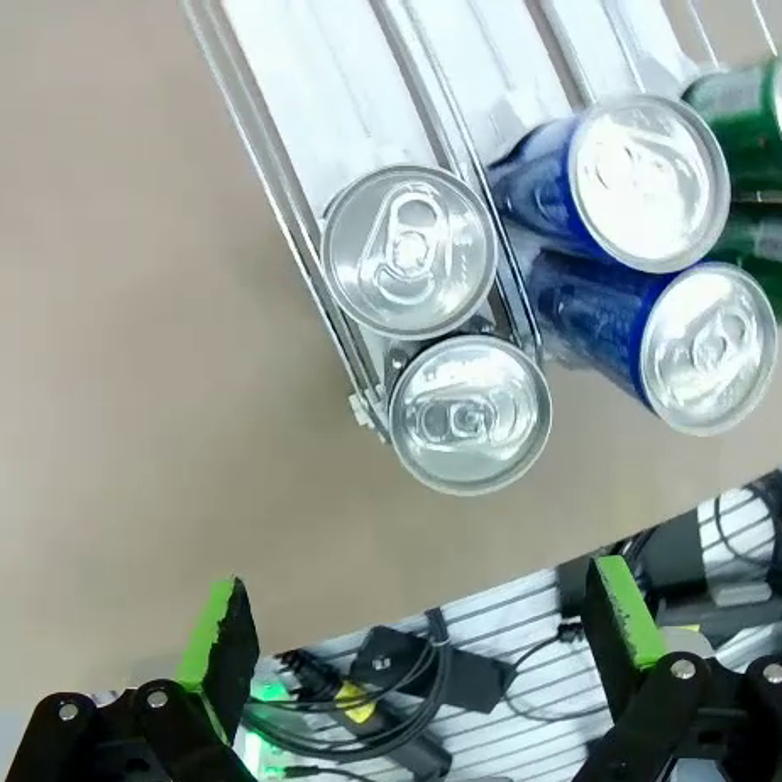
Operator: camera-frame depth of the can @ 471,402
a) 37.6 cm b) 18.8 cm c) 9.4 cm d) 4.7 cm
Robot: b
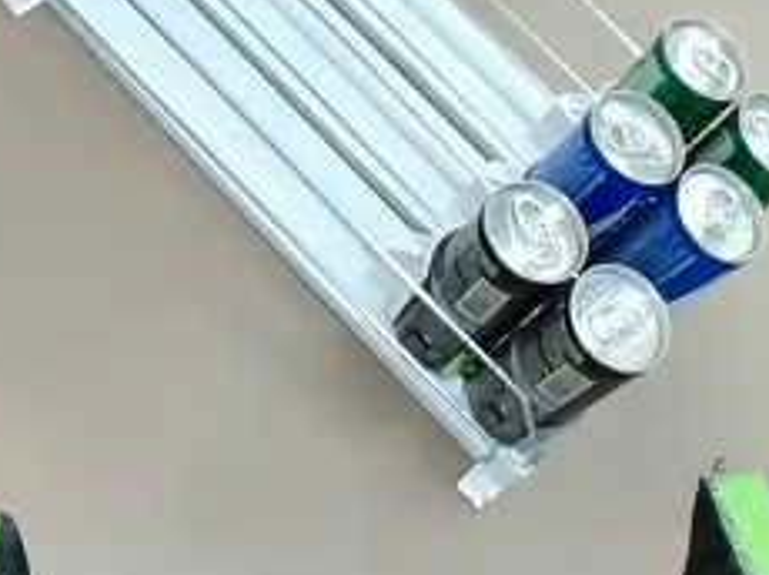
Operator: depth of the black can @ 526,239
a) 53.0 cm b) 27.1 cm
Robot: a
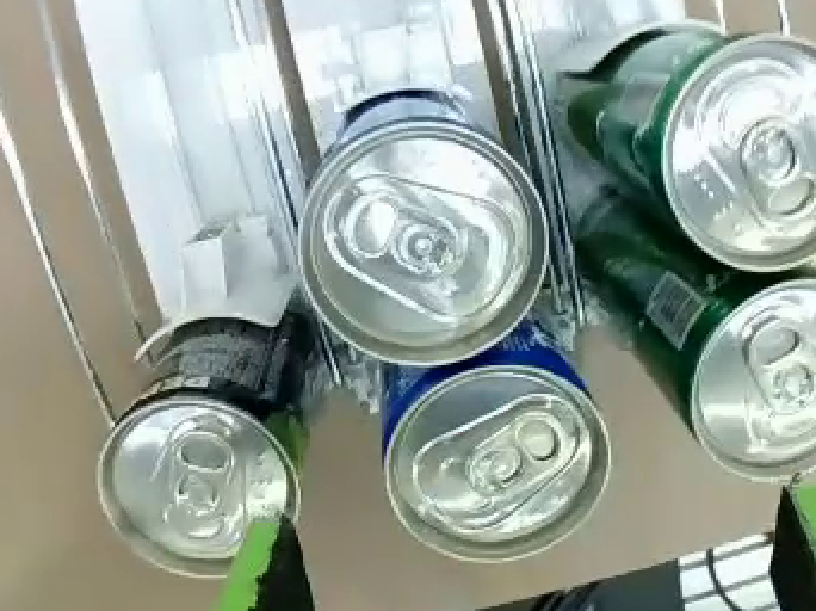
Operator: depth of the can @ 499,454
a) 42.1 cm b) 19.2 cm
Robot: b
